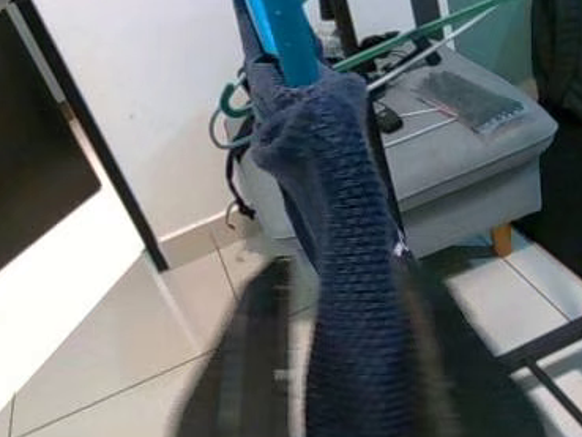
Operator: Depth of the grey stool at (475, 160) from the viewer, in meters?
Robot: 1.046 m.
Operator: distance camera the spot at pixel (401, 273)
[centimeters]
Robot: 8.8 cm.
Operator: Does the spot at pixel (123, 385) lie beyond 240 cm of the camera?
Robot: No.
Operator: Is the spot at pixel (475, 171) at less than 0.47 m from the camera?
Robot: No.
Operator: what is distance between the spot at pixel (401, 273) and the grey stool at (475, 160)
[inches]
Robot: 39.6 in.
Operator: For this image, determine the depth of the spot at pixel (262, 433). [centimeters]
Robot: 7.2 cm.
